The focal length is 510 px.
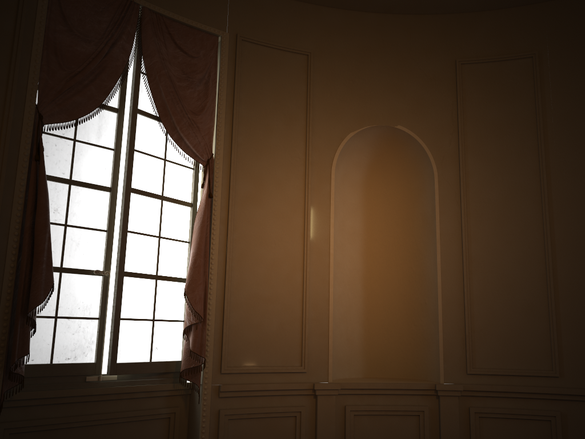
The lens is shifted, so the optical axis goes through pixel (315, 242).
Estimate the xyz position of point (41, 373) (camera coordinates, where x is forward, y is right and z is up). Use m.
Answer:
(3.28, -1.78, -0.85)

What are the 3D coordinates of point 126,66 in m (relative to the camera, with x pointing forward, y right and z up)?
(3.75, -1.40, 1.31)

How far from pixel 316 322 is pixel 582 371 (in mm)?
2128

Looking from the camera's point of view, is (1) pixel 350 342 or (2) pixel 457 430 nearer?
(2) pixel 457 430

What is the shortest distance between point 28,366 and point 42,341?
175mm

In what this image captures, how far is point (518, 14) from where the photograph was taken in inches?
183

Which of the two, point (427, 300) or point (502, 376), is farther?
point (427, 300)

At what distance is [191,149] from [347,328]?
207 centimetres

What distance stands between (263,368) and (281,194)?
4.68 feet

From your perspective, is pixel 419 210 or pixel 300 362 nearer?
pixel 300 362

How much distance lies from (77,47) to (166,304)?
1.91 metres

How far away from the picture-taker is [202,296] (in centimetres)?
376

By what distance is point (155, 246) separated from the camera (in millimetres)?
3857

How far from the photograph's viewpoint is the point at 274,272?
414 cm

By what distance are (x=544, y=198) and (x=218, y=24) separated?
10.2 ft

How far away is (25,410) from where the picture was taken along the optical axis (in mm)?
3215

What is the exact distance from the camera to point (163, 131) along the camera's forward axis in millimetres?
4018

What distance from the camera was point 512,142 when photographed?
14.6 ft

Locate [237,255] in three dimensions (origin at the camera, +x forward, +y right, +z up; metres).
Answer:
(4.04, -0.63, -0.10)

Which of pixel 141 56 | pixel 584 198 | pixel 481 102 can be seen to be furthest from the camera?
pixel 481 102

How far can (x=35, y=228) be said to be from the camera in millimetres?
3053

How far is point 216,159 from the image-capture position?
4.07 m

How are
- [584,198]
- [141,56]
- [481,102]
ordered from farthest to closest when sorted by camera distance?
[481,102] > [584,198] > [141,56]
